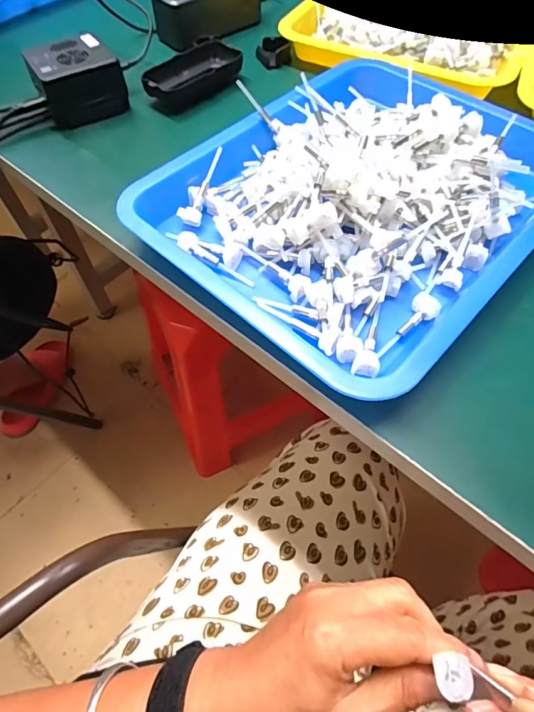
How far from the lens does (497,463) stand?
26.9cm

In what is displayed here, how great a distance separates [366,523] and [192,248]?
1.121 ft

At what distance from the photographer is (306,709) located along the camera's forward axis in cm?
20.7

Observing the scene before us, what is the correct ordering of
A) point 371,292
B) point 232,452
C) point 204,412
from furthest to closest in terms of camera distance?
point 232,452 > point 204,412 > point 371,292

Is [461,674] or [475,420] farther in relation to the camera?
[475,420]

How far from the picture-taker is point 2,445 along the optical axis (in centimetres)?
106.5

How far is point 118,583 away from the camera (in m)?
0.911

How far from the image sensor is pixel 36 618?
864 millimetres

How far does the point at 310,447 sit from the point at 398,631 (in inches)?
12.58

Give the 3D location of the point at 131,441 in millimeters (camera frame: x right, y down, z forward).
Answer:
(-328, 207, 1064)

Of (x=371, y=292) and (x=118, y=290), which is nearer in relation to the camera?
(x=371, y=292)

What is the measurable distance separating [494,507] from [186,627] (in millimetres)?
292

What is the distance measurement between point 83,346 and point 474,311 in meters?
1.123

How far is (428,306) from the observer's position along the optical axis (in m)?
0.301

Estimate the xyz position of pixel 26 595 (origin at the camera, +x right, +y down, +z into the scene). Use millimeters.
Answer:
(-185, 183, 337)

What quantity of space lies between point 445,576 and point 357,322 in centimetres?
68.0

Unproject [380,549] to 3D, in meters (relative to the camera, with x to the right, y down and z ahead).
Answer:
(0.122, 0.209, 0.476)

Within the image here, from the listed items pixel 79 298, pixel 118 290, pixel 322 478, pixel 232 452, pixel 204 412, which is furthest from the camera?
pixel 79 298

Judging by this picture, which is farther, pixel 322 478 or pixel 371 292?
pixel 322 478

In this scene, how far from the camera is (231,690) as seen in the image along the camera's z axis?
0.225 meters

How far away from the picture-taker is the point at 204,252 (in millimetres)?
333

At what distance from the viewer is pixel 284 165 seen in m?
0.338

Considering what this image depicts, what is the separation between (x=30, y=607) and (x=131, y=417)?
30.54 inches
